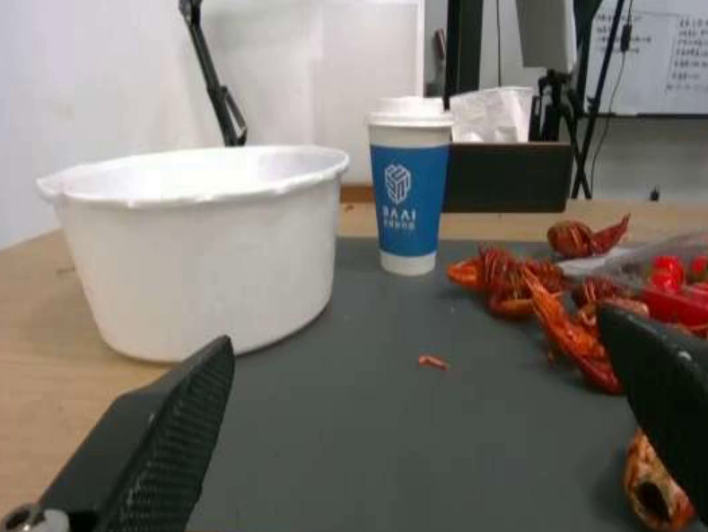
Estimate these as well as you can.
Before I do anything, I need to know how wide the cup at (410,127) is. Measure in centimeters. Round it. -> Probably around 7 cm.
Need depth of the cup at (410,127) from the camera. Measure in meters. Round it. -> It's about 0.38 m away.
